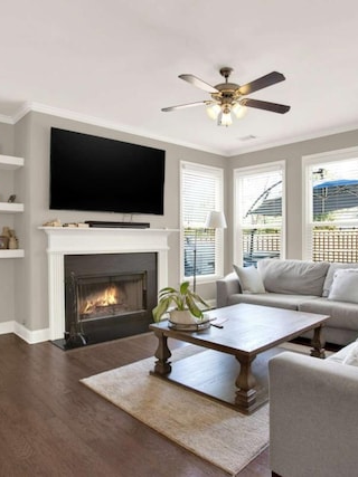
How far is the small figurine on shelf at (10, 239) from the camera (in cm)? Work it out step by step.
Endpoints: (6, 226), (15, 249)
Real size ≈ 29.5 cm
Apparent size = √((15 − 6)² + (249 − 226)²) = 25 px
Focal length ≈ 350 px
Depth = focal length × real size ÷ apparent size = 350 × 29.5 ÷ 25 = 413.0 cm
